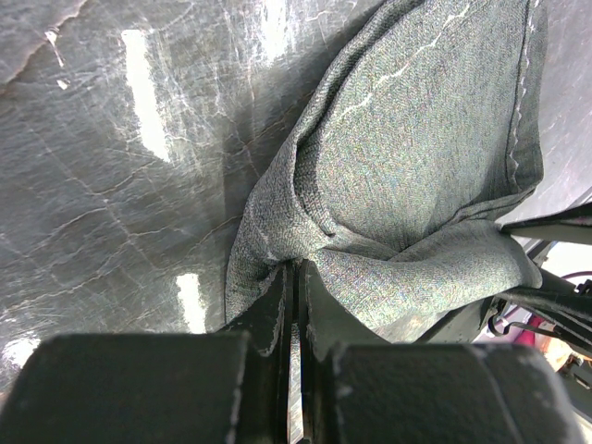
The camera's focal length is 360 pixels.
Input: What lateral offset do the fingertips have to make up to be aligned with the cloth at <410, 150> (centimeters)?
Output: From here, 5.8 cm to the right.
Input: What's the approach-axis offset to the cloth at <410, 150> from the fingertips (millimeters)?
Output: Close to 67 mm.
